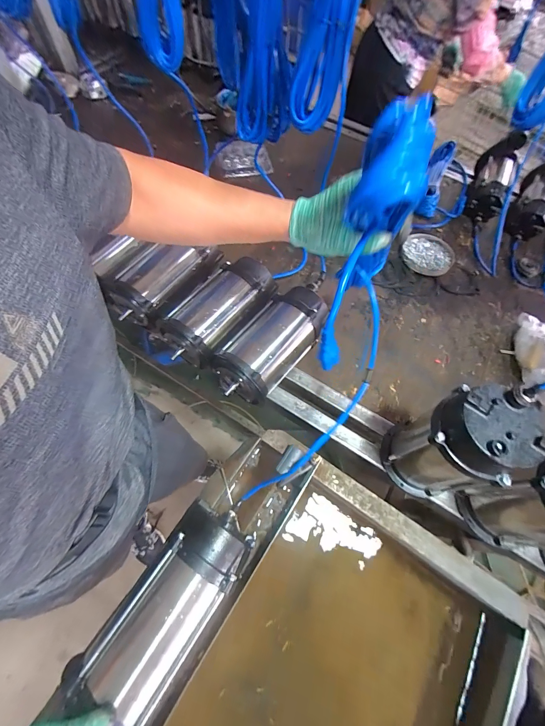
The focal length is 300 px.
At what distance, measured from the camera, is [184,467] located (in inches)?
25.12

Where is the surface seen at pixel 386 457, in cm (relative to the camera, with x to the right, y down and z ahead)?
(22.6, 18.8, 59.6)

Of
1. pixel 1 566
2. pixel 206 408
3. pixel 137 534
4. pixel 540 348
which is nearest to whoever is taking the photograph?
pixel 1 566

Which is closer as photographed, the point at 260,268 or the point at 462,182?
the point at 260,268

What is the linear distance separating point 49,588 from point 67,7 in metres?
1.03

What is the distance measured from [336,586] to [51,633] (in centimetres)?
107.9

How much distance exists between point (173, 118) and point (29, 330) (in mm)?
1257

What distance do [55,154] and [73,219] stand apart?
0.05m

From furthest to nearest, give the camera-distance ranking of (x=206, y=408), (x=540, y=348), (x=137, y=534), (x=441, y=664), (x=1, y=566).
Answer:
(x=206, y=408)
(x=137, y=534)
(x=540, y=348)
(x=441, y=664)
(x=1, y=566)

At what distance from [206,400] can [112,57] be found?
60.77 inches

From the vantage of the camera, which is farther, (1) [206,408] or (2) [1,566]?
(1) [206,408]

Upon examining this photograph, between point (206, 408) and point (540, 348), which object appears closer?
point (540, 348)

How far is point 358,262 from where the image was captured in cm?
44.6

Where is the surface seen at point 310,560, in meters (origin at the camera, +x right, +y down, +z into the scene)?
(0.088, 0.456, 0.694)

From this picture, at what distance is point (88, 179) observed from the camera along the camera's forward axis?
0.965 ft

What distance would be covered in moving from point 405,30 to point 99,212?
1565 mm

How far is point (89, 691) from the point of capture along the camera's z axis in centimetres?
36.0

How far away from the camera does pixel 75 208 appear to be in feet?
0.91

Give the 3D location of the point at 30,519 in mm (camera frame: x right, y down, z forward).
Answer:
(-224, 145, 278)

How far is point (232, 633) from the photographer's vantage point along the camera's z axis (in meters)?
0.62

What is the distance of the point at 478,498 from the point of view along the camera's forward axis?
1.819 feet

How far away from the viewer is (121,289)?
59.0cm

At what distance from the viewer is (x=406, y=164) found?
0.743 feet
